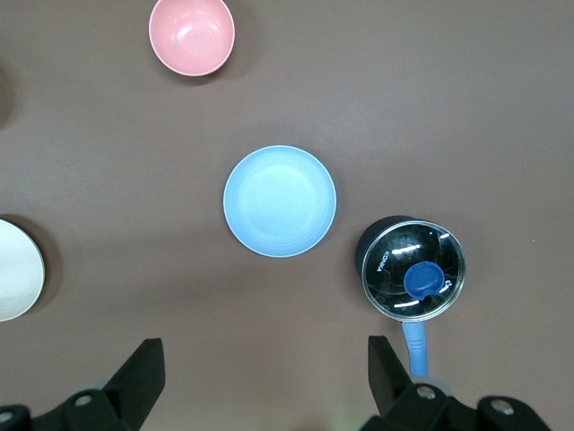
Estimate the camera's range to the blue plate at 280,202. 0.630 metres
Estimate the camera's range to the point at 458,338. 0.678 metres
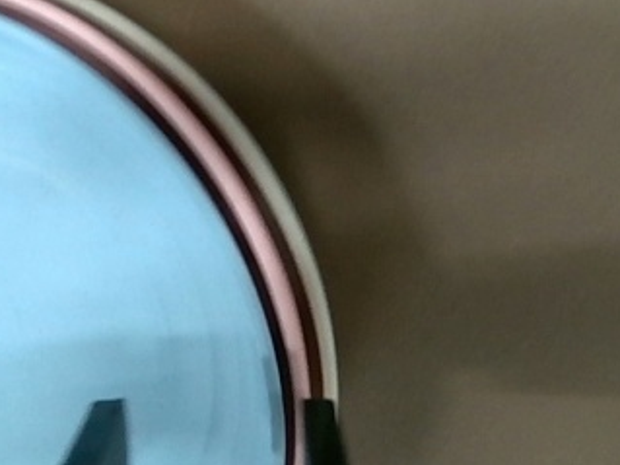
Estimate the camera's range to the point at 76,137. 0.178 metres
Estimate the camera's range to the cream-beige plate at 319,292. 0.174 metres
